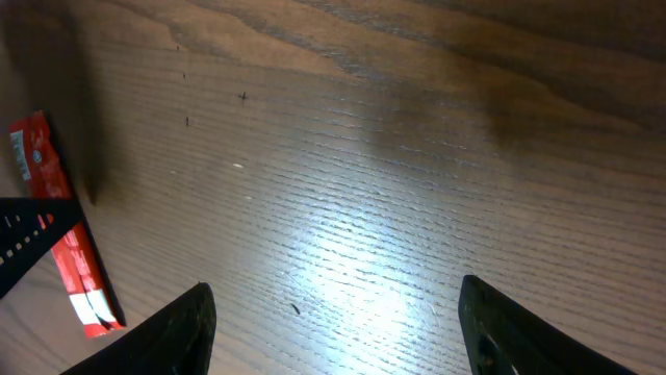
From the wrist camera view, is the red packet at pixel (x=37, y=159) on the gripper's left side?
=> yep
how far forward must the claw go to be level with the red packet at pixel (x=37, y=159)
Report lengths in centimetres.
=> 13
